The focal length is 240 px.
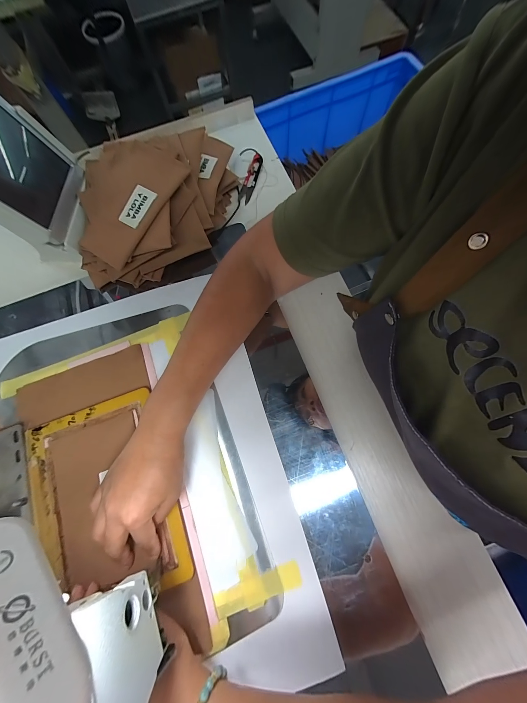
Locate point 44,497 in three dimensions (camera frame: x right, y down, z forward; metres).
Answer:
(-0.272, 0.181, 0.303)

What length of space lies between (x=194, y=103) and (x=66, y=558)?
7.447 ft

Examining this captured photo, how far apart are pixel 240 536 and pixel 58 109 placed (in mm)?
2111

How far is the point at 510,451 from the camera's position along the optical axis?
0.18m

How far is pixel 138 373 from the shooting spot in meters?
0.34

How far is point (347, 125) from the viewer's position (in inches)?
25.92

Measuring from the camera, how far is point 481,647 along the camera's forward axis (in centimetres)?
25.5

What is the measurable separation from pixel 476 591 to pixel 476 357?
0.29m

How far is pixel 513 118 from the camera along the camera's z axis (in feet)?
0.44

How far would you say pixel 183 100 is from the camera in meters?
1.59

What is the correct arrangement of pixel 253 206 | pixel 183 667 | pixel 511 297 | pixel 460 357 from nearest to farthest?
pixel 511 297
pixel 460 357
pixel 183 667
pixel 253 206

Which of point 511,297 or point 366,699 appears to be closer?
point 511,297

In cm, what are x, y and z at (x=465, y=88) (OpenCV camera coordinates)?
(11.7, -15.3, 14.2)

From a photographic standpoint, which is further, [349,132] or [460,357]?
[349,132]

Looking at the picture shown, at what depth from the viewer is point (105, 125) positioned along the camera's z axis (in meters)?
1.60

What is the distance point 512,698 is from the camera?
177 millimetres

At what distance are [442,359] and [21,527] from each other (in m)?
0.30

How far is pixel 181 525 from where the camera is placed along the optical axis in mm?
294

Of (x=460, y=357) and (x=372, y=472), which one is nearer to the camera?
(x=460, y=357)

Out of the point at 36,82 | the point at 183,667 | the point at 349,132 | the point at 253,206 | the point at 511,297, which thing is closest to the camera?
the point at 511,297

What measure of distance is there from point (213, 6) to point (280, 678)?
8.466ft

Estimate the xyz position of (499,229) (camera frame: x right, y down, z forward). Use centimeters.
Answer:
(15.3, -7.9, 15.8)

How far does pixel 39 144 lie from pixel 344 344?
21.46 inches
